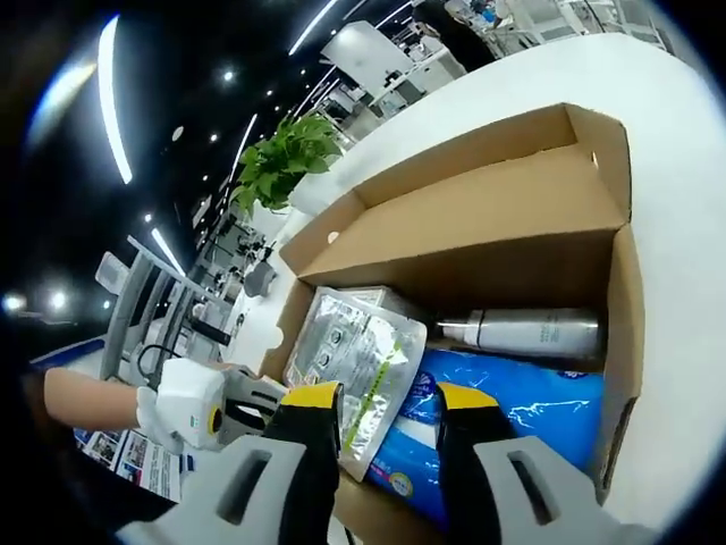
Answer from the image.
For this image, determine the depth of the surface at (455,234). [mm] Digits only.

125

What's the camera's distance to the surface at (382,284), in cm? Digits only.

18.4

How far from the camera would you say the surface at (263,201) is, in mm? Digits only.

640

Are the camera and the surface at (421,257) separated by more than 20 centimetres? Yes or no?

no

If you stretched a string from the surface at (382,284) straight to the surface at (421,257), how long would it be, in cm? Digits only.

5.9

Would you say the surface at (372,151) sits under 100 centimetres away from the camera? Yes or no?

yes

